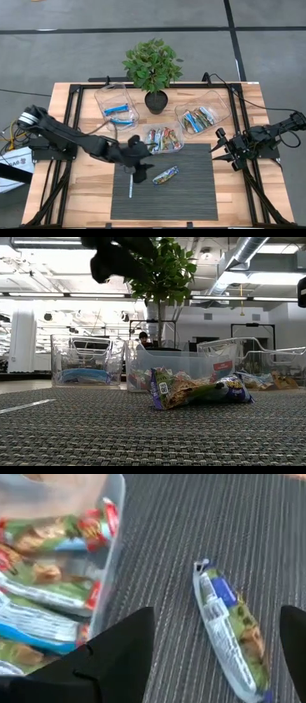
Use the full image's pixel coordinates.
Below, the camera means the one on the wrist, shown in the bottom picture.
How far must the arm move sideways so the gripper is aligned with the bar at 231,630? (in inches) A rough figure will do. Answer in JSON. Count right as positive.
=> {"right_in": 1}
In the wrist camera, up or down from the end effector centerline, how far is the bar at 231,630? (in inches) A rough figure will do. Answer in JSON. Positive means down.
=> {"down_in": 3}
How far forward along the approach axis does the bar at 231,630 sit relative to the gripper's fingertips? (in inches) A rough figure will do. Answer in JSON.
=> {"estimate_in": 5}
